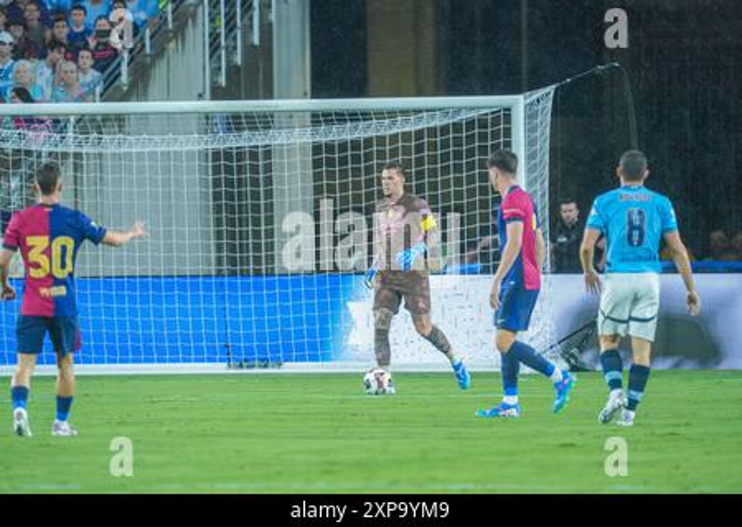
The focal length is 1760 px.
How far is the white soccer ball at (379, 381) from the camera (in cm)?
1518.8
